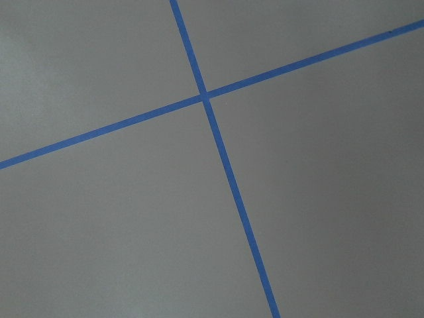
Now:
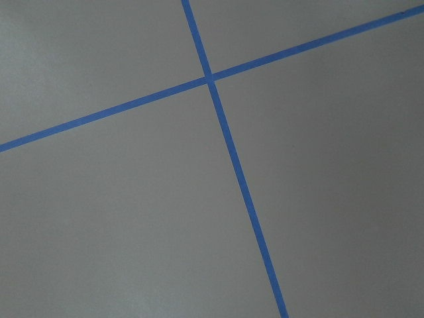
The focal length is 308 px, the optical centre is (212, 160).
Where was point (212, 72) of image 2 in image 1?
[207, 90]
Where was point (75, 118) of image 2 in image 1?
[75, 136]
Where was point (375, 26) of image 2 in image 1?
[363, 44]
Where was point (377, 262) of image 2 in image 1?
[369, 271]
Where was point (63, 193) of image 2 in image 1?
[64, 209]
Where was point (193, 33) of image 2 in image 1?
[188, 52]
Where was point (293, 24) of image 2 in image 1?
[285, 43]
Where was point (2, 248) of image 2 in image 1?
[4, 263]
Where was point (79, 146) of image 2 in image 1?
[79, 163]
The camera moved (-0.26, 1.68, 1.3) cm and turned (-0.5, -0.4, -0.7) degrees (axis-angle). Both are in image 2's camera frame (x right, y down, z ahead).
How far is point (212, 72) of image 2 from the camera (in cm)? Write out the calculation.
Match in image 1: (207, 90)
Lens distortion: small
Without the rotation = (207, 90) rotated by (0.5, 0.4, 0.7) degrees = (210, 87)
Shift in y = 87 - 72 = 15 px
Pixels from centre = 87 - 160 = -73 px
Depth = (focal length * move down - pixels from centre * move ahead) / shift = (308 * 1.68 - (-73) * 1.3) / 15 = (517.44 - (-94.9)) / 15 = 612.34 / 15 = 40.8 cm
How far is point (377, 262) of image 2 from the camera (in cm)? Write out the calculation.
Match in image 1: (369, 271)
Lens distortion: small
Without the rotation = (369, 271) rotated by (0.5, 0.4, 0.7) degrees = (370, 270)
Shift in y = 270 - 262 = 8 px, too small to triangulate
Depth by eye ≈ 40.2 cm
